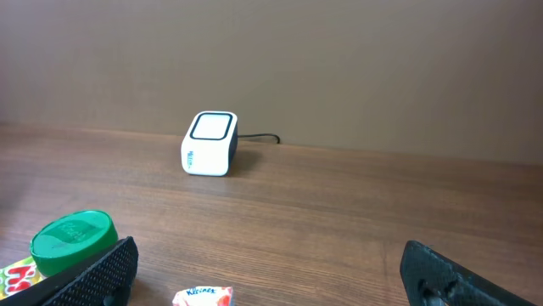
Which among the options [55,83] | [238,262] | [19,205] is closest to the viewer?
[238,262]

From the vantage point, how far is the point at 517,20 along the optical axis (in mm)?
458

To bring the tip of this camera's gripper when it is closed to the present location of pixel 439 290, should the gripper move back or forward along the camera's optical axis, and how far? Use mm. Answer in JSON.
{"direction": "back", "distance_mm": 21}

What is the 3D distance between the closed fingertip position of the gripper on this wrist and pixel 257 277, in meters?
0.241

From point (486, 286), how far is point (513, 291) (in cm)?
33.5

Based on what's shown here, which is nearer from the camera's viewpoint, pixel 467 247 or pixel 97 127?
pixel 467 247

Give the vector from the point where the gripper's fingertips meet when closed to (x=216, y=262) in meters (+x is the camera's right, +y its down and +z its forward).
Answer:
(-0.062, 0.097, 0.235)

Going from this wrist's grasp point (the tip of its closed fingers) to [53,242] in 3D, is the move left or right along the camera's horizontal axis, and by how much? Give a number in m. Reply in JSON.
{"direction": "left", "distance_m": 0.191}

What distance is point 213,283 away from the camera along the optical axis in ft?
0.995

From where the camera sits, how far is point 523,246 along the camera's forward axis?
0.351 metres

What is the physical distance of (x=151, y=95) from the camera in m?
0.665

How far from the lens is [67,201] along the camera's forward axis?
17.33 inches

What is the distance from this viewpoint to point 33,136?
69.3cm

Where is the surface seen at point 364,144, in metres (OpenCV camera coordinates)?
(0.211, -0.016, 0.608)

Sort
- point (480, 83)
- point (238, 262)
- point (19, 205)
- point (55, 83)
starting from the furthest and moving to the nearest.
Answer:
point (55, 83) > point (480, 83) > point (19, 205) > point (238, 262)

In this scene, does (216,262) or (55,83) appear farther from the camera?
(55,83)

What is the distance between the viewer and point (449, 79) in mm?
517

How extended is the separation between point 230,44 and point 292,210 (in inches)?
14.43

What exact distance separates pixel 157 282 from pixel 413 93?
54.0cm

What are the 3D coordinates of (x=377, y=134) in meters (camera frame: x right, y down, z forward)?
(0.233, -0.037, 0.593)

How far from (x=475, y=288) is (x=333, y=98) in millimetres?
543

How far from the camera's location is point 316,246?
13.94 inches

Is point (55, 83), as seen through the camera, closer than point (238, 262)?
No

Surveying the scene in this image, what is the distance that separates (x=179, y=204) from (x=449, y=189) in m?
0.455

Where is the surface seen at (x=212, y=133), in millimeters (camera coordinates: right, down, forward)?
(-106, -34, 519)

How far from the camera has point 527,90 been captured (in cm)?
49.9

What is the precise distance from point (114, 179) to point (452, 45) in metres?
0.660
